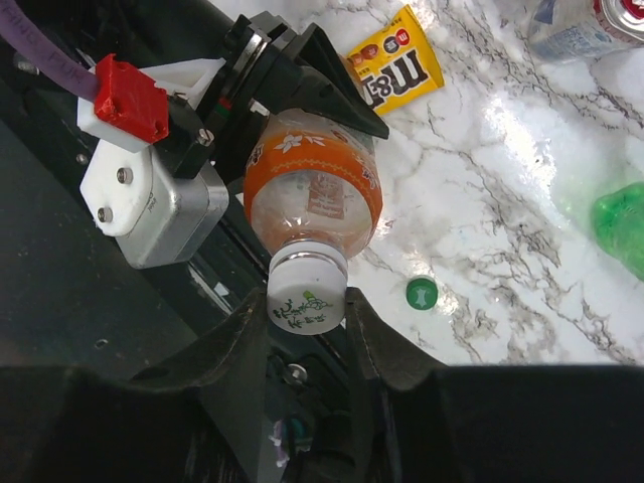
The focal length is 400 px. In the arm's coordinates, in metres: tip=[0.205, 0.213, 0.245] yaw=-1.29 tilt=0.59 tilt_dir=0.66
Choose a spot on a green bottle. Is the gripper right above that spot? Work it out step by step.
Green bottle: at (618, 211)
Where the gripper would land: (308, 295)
Offset right in the picture ≈ 0.182 m
Offset up in the picture ≈ -0.007 m (as if seen from straight overhead; perspective puts the point's pixel above the landing spot)
Picture right, in the arm's axes = (cos(yaw), sin(yaw)) = (cos(-1.29), sin(-1.29)) = (0.277, -0.961)
Picture up, in the arm's axes = (-sin(yaw), cos(yaw)) = (0.961, 0.277)
Move = offset right · picture right + offset up · picture up = 0.182 · (0.277, -0.961) + (-0.007) · (0.961, 0.277) = (0.044, -0.177) m
Goal = tip + move = (0.205, 0.213) + (0.044, -0.177) = (0.249, 0.036) m
Distance to move = √(0.044² + (-0.177)²) = 0.182 m
Lined up (within 0.02 m)? 0.182 ≥ 0.02, so no
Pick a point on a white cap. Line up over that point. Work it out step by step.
White cap: at (307, 274)
Where the gripper would land: (308, 295)
Offset right in the picture ≈ 0.003 m
Offset up in the picture ≈ 0.015 m
Picture right, in the arm's axes = (cos(yaw), sin(yaw)) = (cos(-1.29), sin(-1.29)) = (0.277, -0.961)
Picture up, in the arm's axes = (-sin(yaw), cos(yaw)) = (0.961, 0.277)
Move = offset right · picture right + offset up · picture up = 0.003 · (0.277, -0.961) + 0.015 · (0.961, 0.277) = (0.015, 0.001) m
Goal = tip + move = (0.205, 0.213) + (0.015, 0.001) = (0.220, 0.214) m
Distance to move = √(0.015² + 0.001²) = 0.015 m
Lined up already (within 0.02 m)? 0.015 < 0.02, so yes
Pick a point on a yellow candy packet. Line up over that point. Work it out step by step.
Yellow candy packet: at (394, 62)
Where the gripper would land: (308, 295)
Offset right in the picture ≈ 0.012 m
Offset up in the picture ≈ 0.101 m
Picture right, in the arm's axes = (cos(yaw), sin(yaw)) = (cos(-1.29), sin(-1.29)) = (0.277, -0.961)
Picture up, in the arm's axes = (-sin(yaw), cos(yaw)) = (0.961, 0.277)
Move = offset right · picture right + offset up · picture up = 0.012 · (0.277, -0.961) + 0.101 · (0.961, 0.277) = (0.100, 0.016) m
Goal = tip + move = (0.205, 0.213) + (0.100, 0.016) = (0.305, 0.229) m
Distance to move = √(0.100² + 0.016²) = 0.101 m
Lined up already (within 0.02 m)? 0.101 ≥ 0.02, so no
